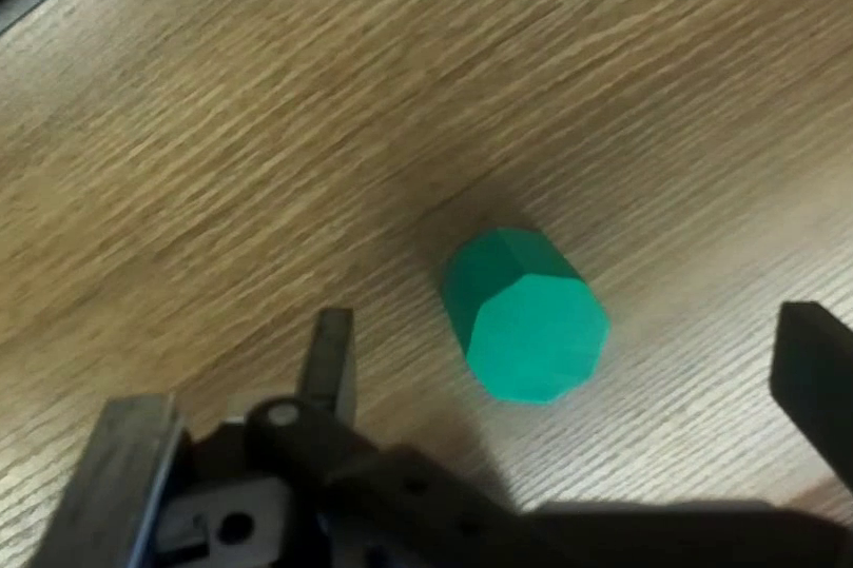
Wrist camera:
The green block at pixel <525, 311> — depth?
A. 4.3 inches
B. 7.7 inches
B. 7.7 inches
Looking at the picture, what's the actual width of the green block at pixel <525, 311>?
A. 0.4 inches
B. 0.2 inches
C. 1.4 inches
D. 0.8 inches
C. 1.4 inches
